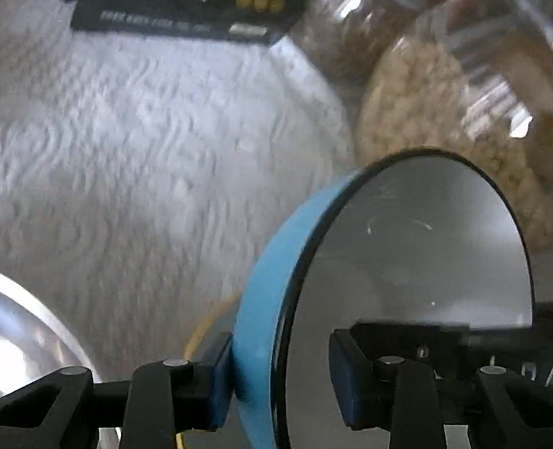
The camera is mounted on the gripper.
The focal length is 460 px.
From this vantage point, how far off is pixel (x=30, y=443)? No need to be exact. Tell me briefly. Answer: 6 cm from the camera.
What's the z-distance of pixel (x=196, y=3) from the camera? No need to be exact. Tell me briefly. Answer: 39 cm.
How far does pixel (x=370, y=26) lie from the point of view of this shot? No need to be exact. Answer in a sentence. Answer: It's about 47 cm away.
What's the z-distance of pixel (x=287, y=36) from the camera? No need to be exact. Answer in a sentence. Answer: I'd estimate 50 cm.
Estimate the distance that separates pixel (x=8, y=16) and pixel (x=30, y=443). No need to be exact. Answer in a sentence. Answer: The distance is about 38 cm.
